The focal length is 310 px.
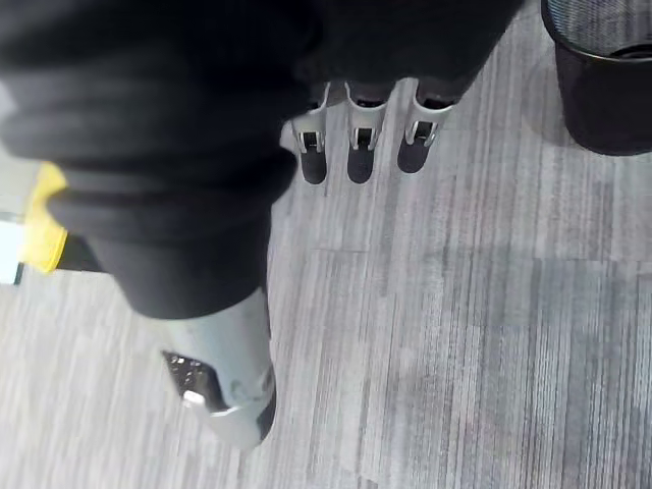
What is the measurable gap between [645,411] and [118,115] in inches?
25.13

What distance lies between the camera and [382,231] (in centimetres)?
71.0

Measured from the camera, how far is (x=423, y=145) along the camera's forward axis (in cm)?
13.8

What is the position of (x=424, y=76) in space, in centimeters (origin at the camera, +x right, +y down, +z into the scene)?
(2.4, -4.0, 7.0)

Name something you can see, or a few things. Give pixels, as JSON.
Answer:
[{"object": "black mesh bin", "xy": [604, 86]}]

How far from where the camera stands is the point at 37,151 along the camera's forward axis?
4.0 centimetres

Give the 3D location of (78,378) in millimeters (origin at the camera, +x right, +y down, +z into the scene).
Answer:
(-1279, 665, 1652)

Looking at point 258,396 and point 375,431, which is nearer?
point 258,396

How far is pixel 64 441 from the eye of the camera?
63.19 inches

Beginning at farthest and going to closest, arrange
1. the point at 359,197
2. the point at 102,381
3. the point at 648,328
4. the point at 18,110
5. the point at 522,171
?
the point at 102,381, the point at 359,197, the point at 522,171, the point at 648,328, the point at 18,110

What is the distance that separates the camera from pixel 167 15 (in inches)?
1.34

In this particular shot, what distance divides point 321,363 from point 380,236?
332 millimetres

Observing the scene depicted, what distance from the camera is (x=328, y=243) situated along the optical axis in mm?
800

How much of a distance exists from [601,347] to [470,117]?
1.554 ft

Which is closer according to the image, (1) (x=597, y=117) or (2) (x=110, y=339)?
(1) (x=597, y=117)

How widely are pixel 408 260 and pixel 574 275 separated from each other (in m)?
0.274

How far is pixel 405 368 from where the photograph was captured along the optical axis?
2.015 feet

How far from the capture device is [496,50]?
0.635 metres
